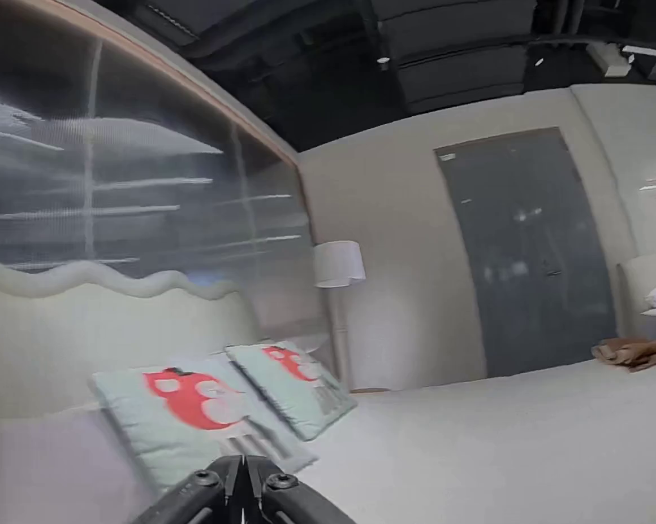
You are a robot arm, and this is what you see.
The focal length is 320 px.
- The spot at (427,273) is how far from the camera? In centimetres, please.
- 291.5 cm
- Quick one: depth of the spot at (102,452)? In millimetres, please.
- 422 mm
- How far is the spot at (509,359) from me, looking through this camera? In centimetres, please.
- 258.3 cm
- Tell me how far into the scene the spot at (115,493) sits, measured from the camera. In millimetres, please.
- 375 mm
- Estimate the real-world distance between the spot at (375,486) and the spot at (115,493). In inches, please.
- 19.7 in
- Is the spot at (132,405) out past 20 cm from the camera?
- yes
